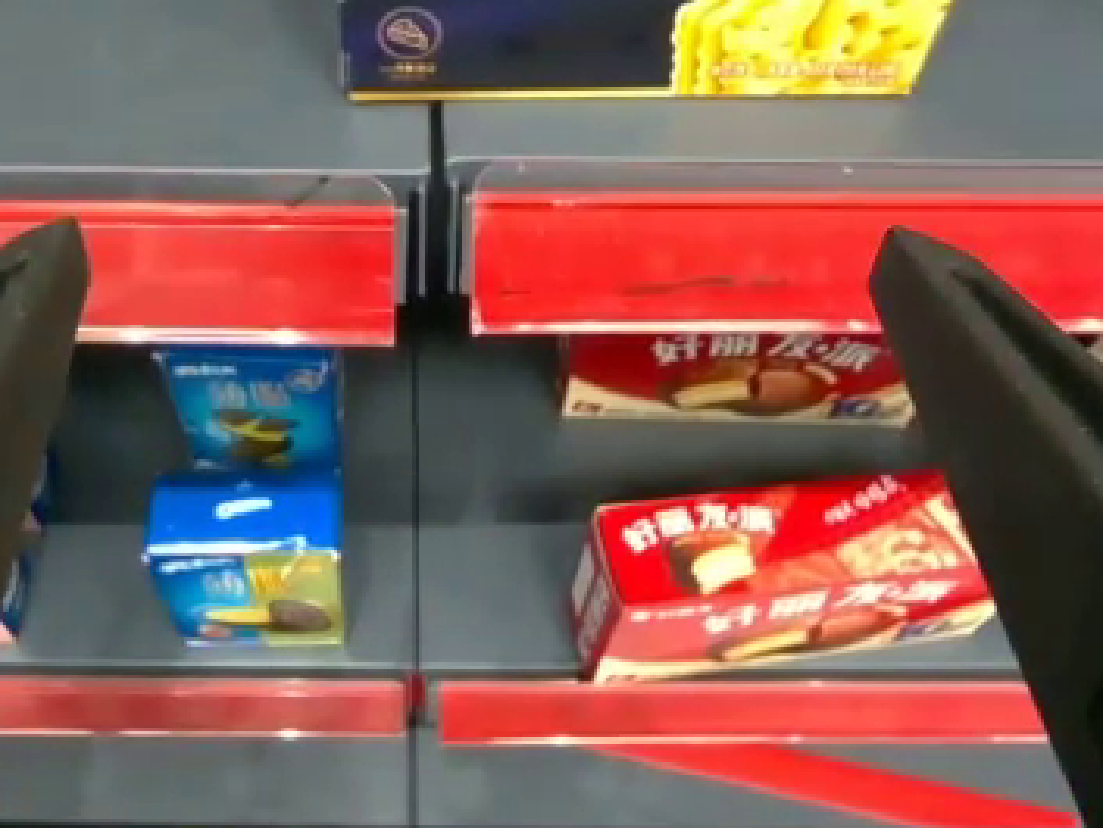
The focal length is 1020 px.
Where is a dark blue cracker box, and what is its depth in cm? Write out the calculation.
Position in the image: (242, 554)
Edge pixels: (145, 561), (338, 556)
Size in pixels = √((338 - 145)² + (561 - 556)²) = 193 px
Actual size ≈ 9.8 cm
Depth = focal length × actual size / size in pixels = 1020 × 9.8 / 193 = 51.8 cm
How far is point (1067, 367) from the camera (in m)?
0.10
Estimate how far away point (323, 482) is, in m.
0.53
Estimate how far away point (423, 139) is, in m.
0.27
